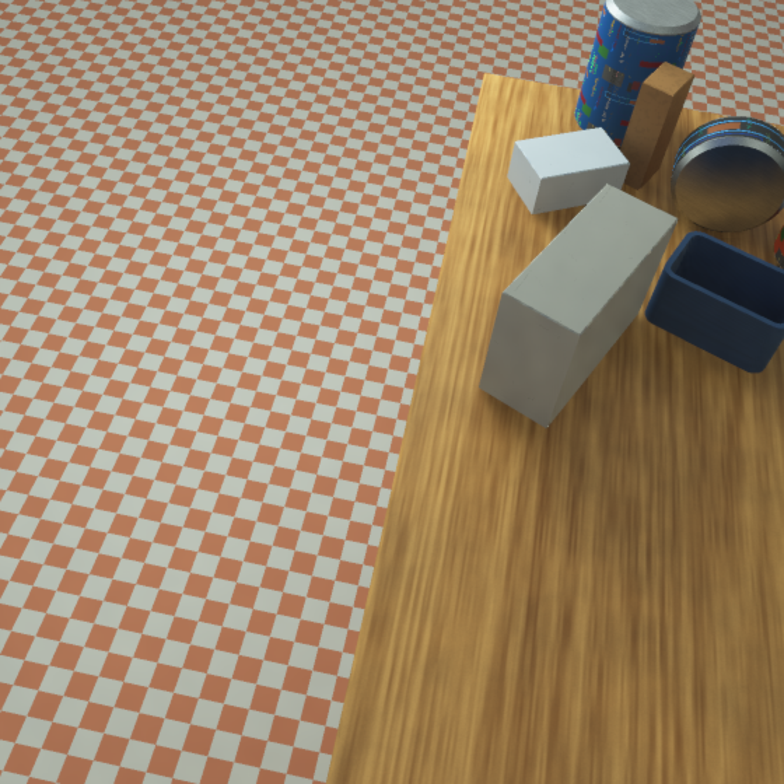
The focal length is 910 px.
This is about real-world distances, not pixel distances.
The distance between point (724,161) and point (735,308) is 13 centimeters.
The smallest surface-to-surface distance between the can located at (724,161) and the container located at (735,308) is 6 centimeters.
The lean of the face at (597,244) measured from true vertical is 90 degrees.
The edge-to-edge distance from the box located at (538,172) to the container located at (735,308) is 9 centimeters.
